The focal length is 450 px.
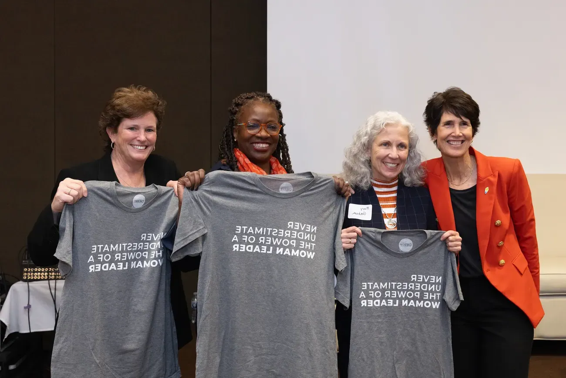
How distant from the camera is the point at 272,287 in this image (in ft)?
5.81

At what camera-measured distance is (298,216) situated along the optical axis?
1820mm

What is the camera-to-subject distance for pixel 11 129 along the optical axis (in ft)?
13.2

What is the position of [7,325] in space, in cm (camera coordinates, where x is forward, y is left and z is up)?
(285, 173, -86)

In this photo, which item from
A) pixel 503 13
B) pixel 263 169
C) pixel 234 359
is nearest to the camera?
pixel 234 359

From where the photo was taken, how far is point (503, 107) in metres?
3.81

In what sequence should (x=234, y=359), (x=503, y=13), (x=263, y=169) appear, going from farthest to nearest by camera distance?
(x=503, y=13)
(x=263, y=169)
(x=234, y=359)

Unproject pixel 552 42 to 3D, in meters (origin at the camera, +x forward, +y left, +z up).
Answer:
(3.76, -2.23, 1.21)

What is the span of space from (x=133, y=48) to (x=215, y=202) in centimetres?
283

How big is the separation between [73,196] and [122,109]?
1.52 feet

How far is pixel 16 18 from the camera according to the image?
13.1 ft

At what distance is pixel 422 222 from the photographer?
6.59 ft

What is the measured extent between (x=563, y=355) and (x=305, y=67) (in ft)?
9.59

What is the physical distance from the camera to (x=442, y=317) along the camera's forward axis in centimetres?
193

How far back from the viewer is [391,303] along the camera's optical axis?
1.93m

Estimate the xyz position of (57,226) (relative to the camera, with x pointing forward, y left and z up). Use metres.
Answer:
(1.83, 0.91, -0.15)

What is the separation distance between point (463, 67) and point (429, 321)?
255 centimetres

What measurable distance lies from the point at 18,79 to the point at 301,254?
3495mm

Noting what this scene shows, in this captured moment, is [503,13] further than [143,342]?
Yes

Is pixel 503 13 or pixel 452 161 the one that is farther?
pixel 503 13

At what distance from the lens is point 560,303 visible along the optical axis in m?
3.27

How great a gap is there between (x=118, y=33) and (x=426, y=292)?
137 inches

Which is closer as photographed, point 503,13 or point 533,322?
point 533,322
